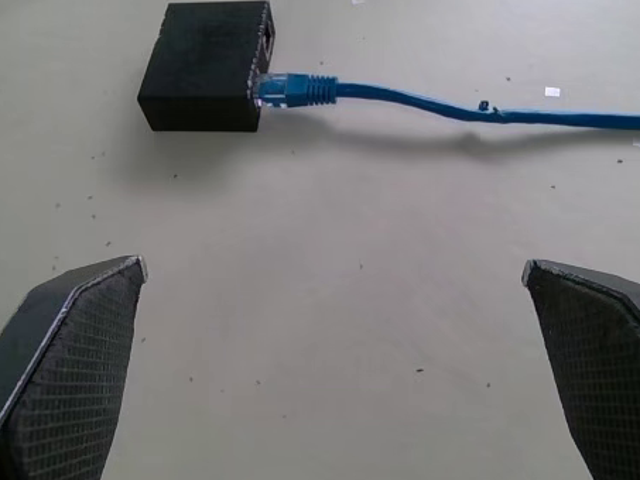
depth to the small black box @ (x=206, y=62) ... 21.8 centimeters
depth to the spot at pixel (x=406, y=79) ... 22.4 centimeters
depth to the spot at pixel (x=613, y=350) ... 7.7 centimeters
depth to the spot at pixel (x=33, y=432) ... 5.9 centimeters
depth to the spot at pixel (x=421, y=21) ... 24.0 centimeters
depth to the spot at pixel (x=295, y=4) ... 25.1 centimeters
